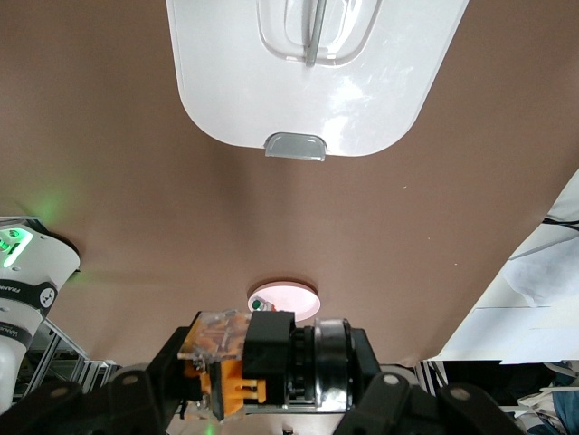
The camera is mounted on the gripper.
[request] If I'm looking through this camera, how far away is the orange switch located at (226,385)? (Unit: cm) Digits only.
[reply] 12.4
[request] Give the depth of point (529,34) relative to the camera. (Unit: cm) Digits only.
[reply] 43.4
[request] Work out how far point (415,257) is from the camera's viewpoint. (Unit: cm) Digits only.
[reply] 77.9
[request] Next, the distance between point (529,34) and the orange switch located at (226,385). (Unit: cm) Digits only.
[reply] 53.2
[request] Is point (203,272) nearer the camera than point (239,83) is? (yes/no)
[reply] no
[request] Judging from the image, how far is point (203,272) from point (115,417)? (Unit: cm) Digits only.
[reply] 74.5
